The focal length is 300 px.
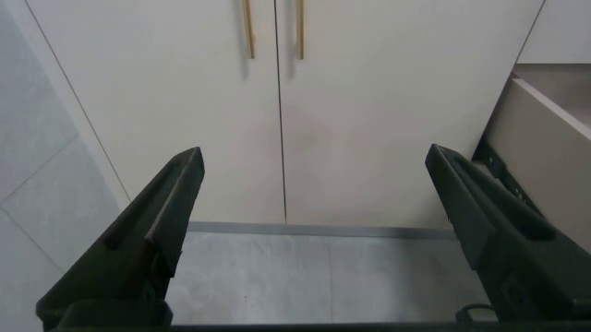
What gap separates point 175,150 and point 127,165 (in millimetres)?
134

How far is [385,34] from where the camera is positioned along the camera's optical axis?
1.632 ft

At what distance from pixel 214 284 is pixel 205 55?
0.586m

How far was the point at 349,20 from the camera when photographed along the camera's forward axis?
48.5cm

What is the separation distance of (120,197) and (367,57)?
68.1 cm

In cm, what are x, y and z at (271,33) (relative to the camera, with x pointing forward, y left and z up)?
(50.3, 4.0, 22.4)

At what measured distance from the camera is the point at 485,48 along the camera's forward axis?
0.505m

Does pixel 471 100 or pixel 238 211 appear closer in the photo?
pixel 471 100

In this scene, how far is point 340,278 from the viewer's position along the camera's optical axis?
0.824m

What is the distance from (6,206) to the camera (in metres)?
0.505

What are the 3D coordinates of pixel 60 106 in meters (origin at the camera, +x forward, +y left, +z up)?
(0.593, 0.467, 0.122)

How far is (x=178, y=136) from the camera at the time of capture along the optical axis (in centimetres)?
64.5

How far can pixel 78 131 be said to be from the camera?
638mm

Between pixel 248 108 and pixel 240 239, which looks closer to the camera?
pixel 248 108

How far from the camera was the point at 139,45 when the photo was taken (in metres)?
0.519

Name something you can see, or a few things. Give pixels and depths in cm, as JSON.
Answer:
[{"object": "closed cabinet doors", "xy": [273, 93], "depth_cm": 57.7}]

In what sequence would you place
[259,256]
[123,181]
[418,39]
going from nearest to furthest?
[418,39] → [123,181] → [259,256]

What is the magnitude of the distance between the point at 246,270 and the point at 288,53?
597mm
